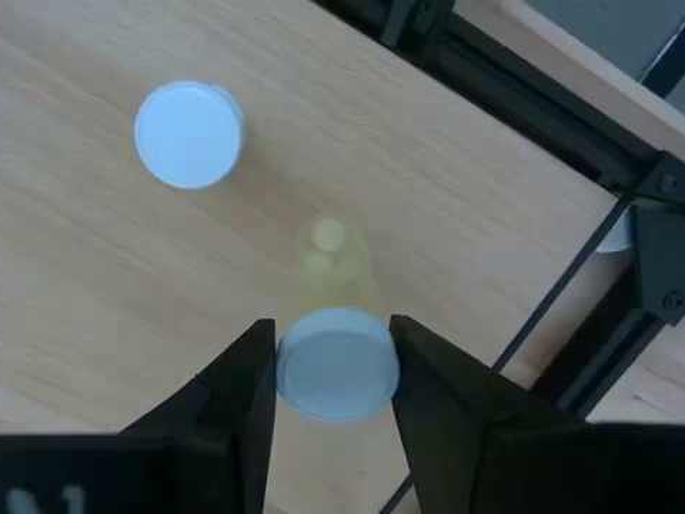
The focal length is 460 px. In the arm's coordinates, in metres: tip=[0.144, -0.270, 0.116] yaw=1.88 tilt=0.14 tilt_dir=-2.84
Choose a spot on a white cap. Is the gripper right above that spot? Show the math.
White cap: at (189, 114)
Spot straight below the gripper: (325, 338)
Gap right in the image ≈ -0.033 m
Gap up in the image ≈ 0.052 m
Image right, in the arm's axes = (cos(yaw), sin(yaw)) = (cos(1.88), sin(1.88)) = (-0.304, 0.953)
Image up, in the arm's axes = (-sin(yaw), cos(yaw)) = (-0.953, -0.304)
Move = gap right × image right + gap up × image up = -0.033 × (-0.304, 0.953) + 0.052 × (-0.953, -0.304) = (-0.040, -0.047) m
New position = tip + move = (0.144, -0.270) + (-0.040, -0.047) = (0.104, -0.317) m
Distance to move = √((-0.040)² + (-0.047)²) = 0.062 m
Lined up (within 0.02 m)? 0.062 ≥ 0.02, so no
